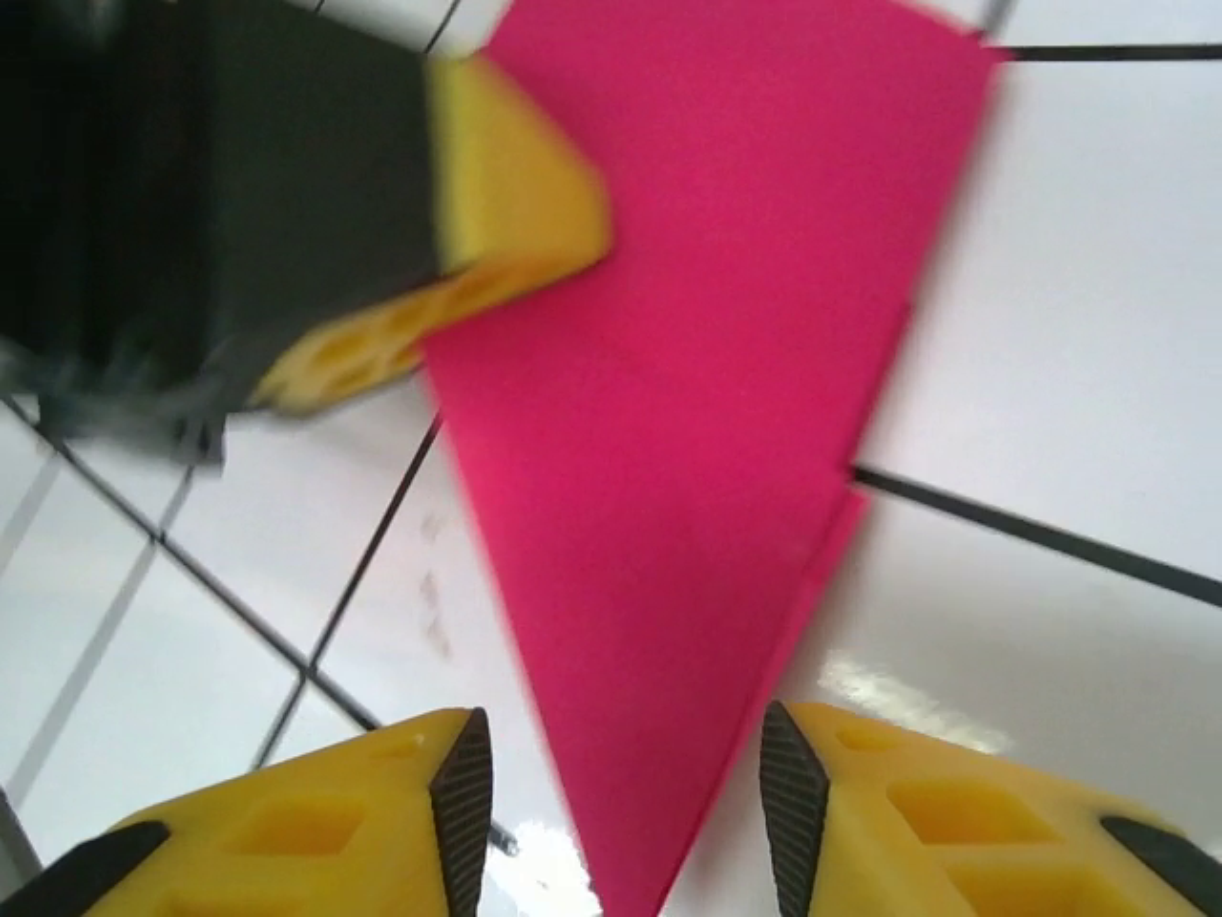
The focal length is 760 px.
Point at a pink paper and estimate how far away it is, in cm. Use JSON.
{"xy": [655, 419], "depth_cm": 13.7}
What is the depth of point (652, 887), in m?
0.130
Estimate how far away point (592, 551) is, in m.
0.131
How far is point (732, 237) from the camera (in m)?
0.146
